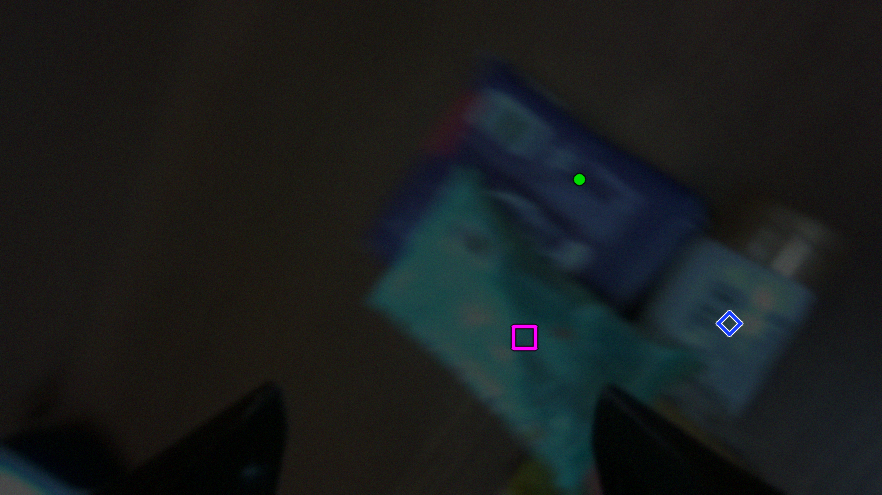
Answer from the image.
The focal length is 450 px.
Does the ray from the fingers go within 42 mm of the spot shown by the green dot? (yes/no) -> No.
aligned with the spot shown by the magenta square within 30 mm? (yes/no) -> No.
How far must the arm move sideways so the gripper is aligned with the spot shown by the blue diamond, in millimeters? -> 125 to the right
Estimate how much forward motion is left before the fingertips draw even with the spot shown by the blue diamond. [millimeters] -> 88
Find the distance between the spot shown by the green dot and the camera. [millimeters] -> 204
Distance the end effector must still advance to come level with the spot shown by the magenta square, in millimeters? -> 98
